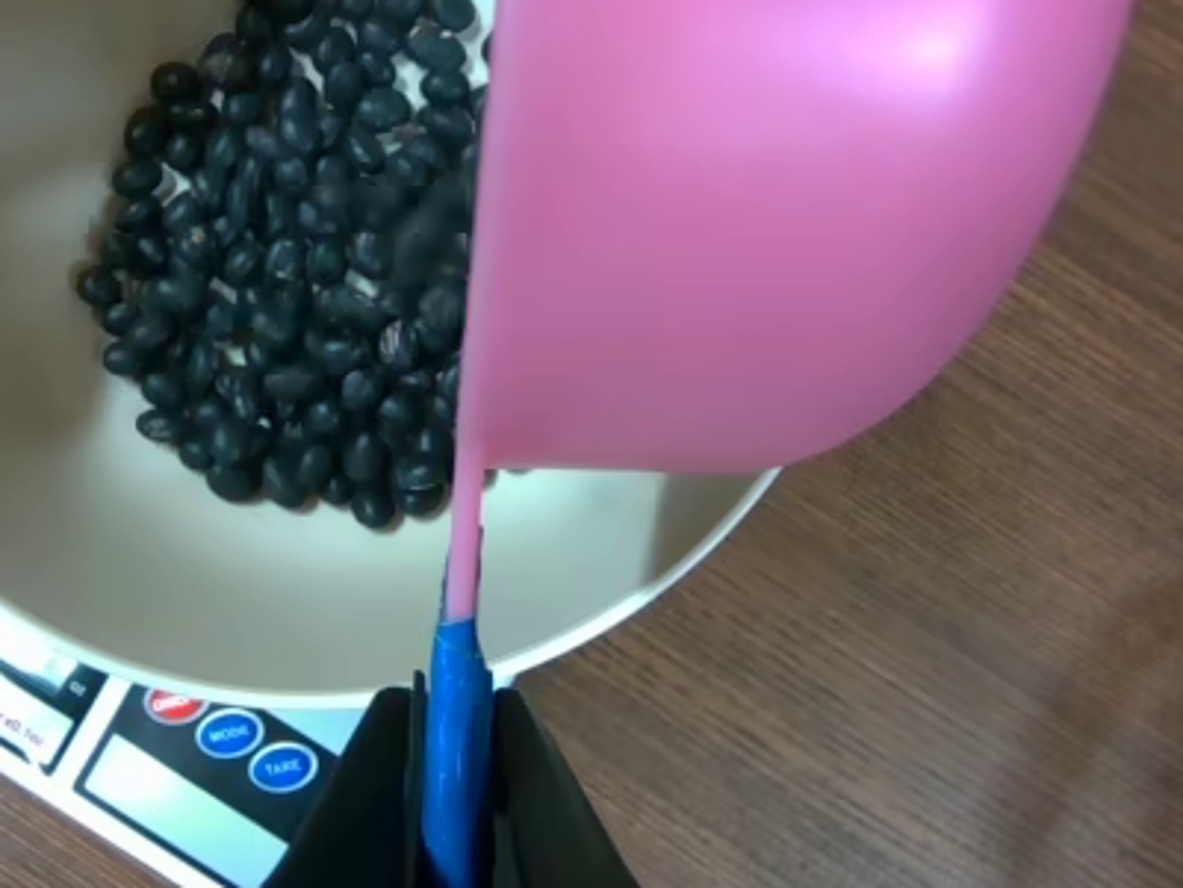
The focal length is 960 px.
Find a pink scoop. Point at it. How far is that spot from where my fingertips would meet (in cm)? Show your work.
Where the fingertips would meet: at (454, 736), depth ~ 9.5 cm
Pink scoop: at (809, 33), depth ~ 6.2 cm
Forward = object depth - fingertip depth = 6.2 - 9.5 = -3.3 cm
Right of the fingertips ~ 2.3 cm
Down from the fingertips ~ -5.8 cm
Total distance = sqrt(forward**2 + right**2 + down**2) = sqrt((-3.3)**2 + 2.3**2 + (-5.8)**2) = 7.1 cm
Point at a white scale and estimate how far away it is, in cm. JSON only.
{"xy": [181, 774], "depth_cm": 21.7}
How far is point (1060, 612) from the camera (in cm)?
23.6
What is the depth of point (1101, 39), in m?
0.063
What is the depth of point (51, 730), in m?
0.219
